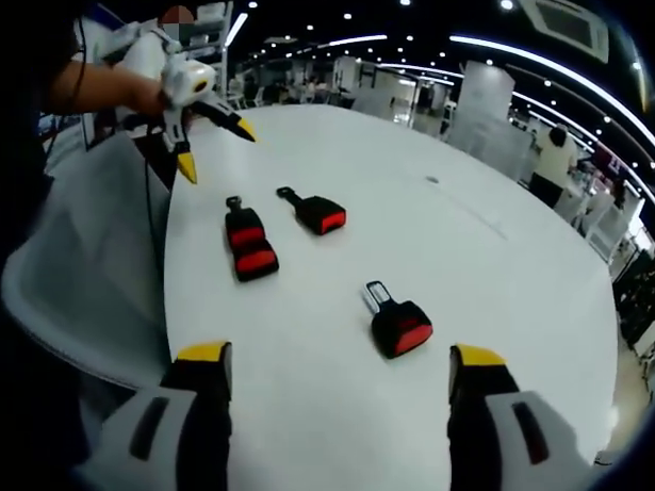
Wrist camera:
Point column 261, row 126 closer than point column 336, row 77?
yes
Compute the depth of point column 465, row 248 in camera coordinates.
about 12.9 inches
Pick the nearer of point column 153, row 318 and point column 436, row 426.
point column 436, row 426
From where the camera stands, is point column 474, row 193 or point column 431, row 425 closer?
point column 431, row 425
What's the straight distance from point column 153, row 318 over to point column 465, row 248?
about 18.5 inches
